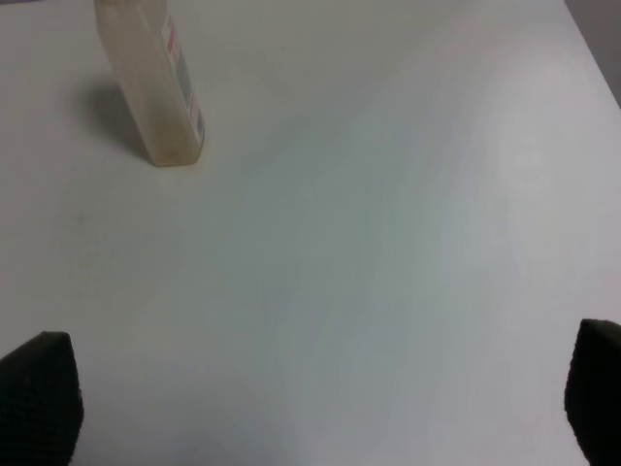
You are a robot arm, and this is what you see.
Tell me whether the bottle is left or right of the end effector.
Left

Vertically, in the gripper's view, how far is the bottle from the jaws' center line?
0.008 m up

How much more must the gripper move forward for its fingers to be level with the bottle?
Approx. 0.352 m

